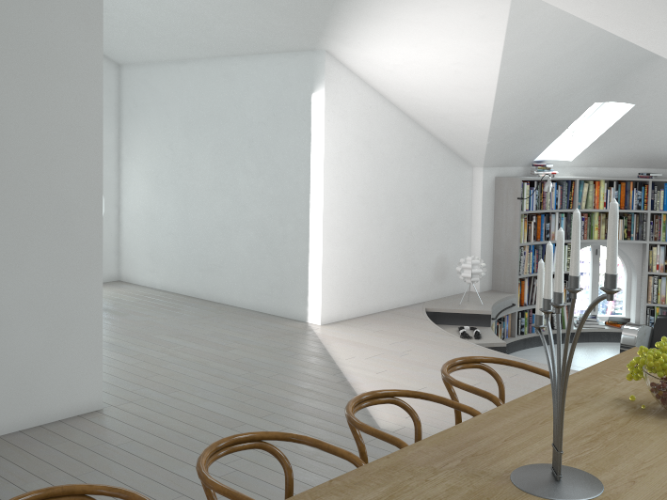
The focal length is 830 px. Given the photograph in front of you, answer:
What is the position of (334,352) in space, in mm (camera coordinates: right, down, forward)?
(8, 854, 7034)

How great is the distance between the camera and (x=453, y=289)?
9702 millimetres

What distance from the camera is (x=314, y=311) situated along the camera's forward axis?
8071mm

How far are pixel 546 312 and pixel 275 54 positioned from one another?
6042 millimetres

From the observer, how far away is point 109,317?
26.9 feet

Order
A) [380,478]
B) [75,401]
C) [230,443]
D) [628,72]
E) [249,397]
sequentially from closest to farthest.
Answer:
[380,478] → [230,443] → [75,401] → [249,397] → [628,72]

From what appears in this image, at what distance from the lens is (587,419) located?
3053 millimetres

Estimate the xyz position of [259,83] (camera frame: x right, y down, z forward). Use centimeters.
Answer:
(-75, -168, 831)

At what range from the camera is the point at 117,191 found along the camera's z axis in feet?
33.0

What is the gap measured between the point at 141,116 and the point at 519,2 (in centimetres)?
518

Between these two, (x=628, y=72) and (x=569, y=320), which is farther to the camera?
(x=628, y=72)

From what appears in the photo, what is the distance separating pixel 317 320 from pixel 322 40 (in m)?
2.65

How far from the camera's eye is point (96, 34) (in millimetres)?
5159

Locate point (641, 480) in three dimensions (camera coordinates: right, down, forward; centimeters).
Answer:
(91, 68, 252)

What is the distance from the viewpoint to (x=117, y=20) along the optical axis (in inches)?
334

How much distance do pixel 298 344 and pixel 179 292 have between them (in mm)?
2625

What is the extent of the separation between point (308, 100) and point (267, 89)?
1.89 feet

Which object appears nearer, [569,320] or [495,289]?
[569,320]

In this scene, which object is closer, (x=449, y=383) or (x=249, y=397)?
(x=449, y=383)

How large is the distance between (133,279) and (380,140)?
3.62 metres

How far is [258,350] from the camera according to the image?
707 centimetres

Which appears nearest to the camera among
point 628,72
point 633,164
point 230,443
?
point 230,443

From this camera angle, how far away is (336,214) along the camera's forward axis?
804cm
